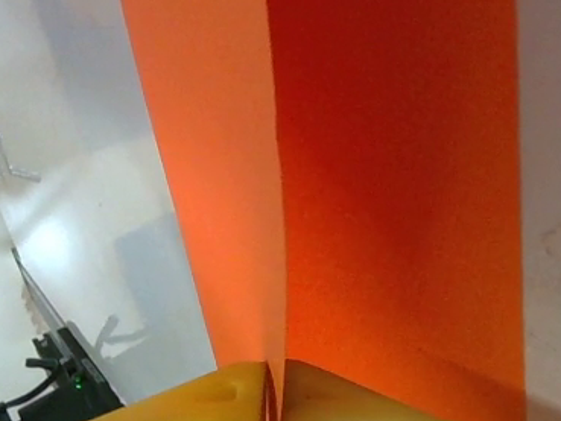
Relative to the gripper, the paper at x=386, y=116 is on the right.
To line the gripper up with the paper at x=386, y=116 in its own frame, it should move 0.016m right and 0.043m up.
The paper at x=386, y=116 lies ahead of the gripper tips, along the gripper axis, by 0.008m.
